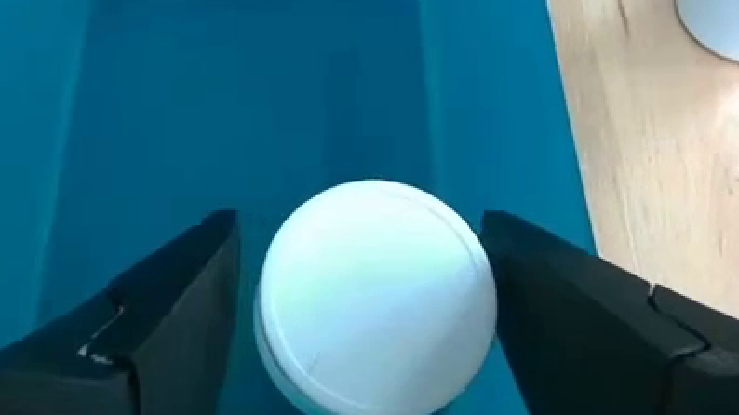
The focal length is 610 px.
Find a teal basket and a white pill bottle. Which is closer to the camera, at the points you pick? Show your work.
Teal basket: pixel (255, 30), depth ≈ 19.1 cm
White pill bottle: pixel (375, 302), depth ≈ 8.8 cm
Comparison: 8.8 < 19.1
Closer to the camera: white pill bottle
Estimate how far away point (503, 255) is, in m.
0.09
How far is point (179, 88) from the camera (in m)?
0.18
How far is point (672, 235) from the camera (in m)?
0.17
